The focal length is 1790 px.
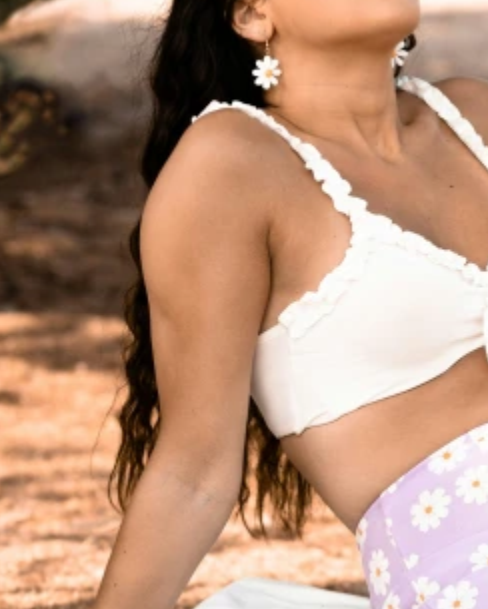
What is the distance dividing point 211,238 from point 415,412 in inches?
17.4

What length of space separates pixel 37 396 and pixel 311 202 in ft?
10.9

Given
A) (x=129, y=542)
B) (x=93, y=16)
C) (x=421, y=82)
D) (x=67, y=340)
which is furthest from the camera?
(x=93, y=16)

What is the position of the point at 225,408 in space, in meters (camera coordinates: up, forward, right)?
(-0.17, 2.96, -0.03)

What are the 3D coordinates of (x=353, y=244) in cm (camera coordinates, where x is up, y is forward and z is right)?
(10, 295, 18)

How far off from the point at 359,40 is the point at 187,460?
0.81 m

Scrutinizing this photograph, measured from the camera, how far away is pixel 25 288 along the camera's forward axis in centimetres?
730

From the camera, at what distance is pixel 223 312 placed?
2.92 meters

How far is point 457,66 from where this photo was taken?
10688 millimetres

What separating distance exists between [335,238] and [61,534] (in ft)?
6.45

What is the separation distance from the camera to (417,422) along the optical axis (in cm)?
295

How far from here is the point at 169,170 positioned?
2998mm

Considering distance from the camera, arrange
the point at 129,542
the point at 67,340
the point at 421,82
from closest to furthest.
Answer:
1. the point at 129,542
2. the point at 421,82
3. the point at 67,340

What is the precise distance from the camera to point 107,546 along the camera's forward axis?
4.58 m

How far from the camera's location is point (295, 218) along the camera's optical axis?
299 cm

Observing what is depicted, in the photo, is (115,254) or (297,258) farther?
(115,254)

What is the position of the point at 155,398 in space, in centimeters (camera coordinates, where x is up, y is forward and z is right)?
(-17, 333, -16)

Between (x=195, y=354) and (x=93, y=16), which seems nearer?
(x=195, y=354)

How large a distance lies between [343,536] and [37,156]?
430 centimetres

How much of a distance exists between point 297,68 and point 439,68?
7.32 m

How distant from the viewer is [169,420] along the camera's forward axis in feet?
9.79

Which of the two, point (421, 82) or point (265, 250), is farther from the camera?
point (421, 82)

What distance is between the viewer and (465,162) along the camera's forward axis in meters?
3.35
